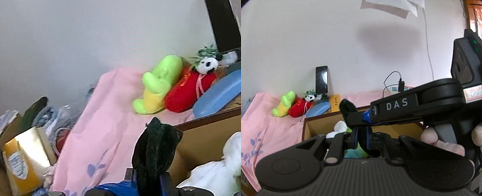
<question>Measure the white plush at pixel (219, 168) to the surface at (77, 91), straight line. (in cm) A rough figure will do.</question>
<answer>89</answer>
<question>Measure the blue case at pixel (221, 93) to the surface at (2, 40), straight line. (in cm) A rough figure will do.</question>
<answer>112</answer>
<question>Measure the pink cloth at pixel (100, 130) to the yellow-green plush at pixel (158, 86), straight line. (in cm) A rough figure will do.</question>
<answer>22</answer>
